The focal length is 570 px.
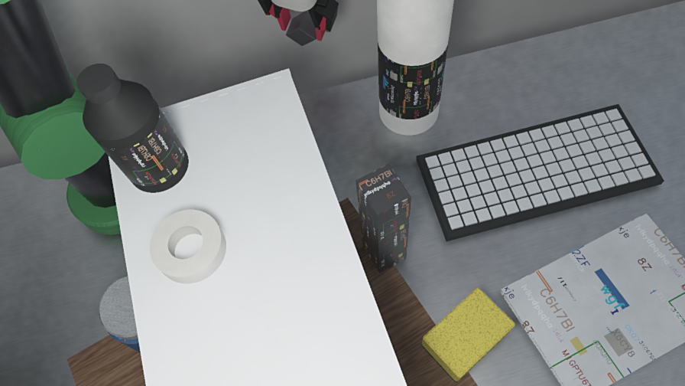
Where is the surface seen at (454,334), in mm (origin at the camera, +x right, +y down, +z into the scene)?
(129, 162, 651)

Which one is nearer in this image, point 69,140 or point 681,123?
point 69,140

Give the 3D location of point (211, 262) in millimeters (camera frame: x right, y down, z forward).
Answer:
(-115, 61, 497)

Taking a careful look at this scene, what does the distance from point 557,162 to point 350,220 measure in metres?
0.293

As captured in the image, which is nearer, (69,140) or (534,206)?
(69,140)

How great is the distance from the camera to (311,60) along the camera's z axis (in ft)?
3.412

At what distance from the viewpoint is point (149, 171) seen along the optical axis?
0.520m

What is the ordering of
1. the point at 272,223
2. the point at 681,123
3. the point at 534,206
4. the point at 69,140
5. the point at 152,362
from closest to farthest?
1. the point at 152,362
2. the point at 272,223
3. the point at 69,140
4. the point at 534,206
5. the point at 681,123

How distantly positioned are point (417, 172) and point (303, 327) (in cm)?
36.9

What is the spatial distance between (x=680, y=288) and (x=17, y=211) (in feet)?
2.925

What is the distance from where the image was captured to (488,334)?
2.127ft

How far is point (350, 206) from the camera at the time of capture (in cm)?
77.8

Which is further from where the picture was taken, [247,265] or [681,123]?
[681,123]

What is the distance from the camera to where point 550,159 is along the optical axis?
771mm

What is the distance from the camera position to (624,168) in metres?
0.757

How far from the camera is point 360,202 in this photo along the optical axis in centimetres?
62.3

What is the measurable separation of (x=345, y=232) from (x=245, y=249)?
9.4 cm

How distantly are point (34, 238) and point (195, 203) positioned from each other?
0.383 m

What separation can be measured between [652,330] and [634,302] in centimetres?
3.6

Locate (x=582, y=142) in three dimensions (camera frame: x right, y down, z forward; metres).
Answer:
(0.331, -0.069, 0.779)

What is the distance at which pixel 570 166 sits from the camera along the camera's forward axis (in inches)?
30.07

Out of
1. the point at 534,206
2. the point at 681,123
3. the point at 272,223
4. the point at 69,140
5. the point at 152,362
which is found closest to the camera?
the point at 152,362

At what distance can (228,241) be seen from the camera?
0.526 m
